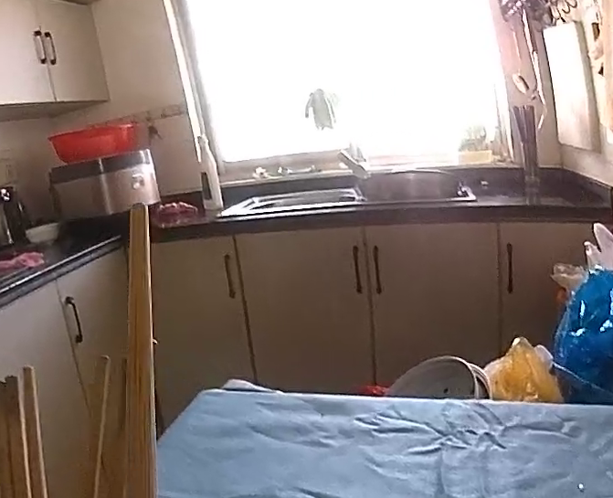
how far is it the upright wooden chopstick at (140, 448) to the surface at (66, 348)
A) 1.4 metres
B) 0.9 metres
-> A
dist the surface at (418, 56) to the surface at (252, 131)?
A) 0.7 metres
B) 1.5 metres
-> A
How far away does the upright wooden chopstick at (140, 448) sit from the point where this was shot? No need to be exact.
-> 0.1 metres
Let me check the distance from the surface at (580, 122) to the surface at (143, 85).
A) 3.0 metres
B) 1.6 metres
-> B
